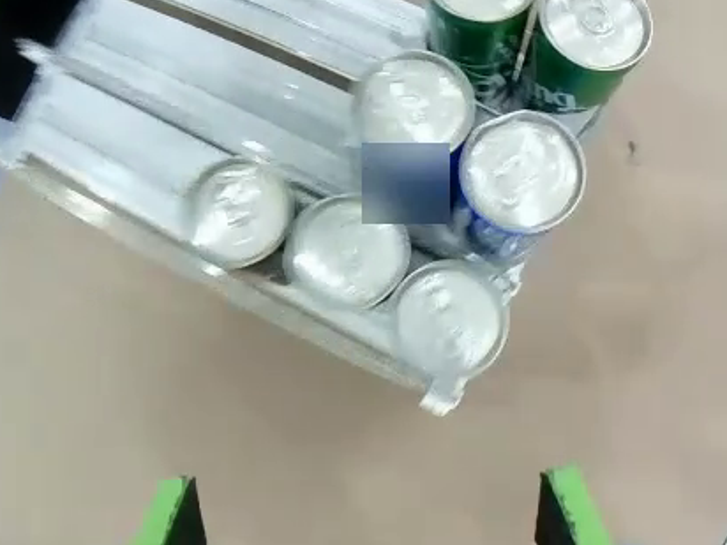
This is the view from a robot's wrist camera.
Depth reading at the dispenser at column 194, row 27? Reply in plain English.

The depth of the dispenser at column 194, row 27 is 42.0 centimetres.

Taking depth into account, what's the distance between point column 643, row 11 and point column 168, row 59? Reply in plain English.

distance from point column 643, row 11 to point column 168, row 59 is roughly 31.5 centimetres

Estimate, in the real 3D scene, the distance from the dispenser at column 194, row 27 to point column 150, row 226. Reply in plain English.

The real-world distance between the dispenser at column 194, row 27 and point column 150, row 226 is approximately 14.6 centimetres.

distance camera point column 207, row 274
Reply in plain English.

The estimated depth of point column 207, row 274 from the camera is 41.1 centimetres.

